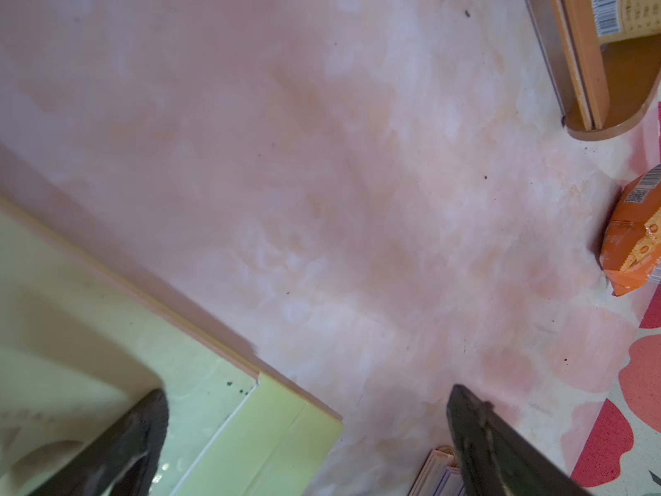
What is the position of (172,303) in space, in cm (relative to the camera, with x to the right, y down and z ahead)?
(-5.8, 1.9, 9.6)

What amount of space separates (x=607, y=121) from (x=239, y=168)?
10.21 inches

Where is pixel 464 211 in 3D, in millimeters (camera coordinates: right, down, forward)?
(85, -22, 189)

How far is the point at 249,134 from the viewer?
0.324ft

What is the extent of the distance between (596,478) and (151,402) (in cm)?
87.1

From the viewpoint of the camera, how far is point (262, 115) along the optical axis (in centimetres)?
10.0

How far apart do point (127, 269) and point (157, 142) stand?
0.04m

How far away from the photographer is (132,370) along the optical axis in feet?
0.30

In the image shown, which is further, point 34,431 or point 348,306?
point 348,306

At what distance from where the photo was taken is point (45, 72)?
65 mm

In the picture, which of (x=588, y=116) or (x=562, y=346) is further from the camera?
(x=562, y=346)

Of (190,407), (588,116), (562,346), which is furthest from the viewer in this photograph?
(562,346)

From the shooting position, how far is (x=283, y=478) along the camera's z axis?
0.492ft

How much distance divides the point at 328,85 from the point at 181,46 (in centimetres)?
5.6

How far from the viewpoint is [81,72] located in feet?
0.23

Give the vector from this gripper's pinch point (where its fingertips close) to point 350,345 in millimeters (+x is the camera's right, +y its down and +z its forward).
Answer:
(20, 1, 60)

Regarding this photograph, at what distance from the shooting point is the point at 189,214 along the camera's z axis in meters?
0.09

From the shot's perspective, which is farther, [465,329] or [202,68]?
[465,329]

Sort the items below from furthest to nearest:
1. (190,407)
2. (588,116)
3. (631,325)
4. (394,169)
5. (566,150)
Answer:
(631,325), (566,150), (588,116), (394,169), (190,407)

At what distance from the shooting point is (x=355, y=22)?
11.4 cm

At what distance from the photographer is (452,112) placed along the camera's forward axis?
0.16 meters

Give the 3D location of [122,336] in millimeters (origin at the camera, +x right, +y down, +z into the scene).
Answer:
(-70, 28, 87)

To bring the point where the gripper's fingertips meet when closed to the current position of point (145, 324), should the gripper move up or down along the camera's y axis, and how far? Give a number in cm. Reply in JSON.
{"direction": "up", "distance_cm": 2.4}

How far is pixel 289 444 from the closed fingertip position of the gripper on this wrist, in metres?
0.07

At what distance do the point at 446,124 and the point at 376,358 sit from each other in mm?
132

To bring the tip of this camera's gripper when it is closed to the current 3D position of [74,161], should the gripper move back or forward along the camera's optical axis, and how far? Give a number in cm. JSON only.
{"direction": "back", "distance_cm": 2.4}

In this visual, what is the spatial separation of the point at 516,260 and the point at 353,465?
0.20m
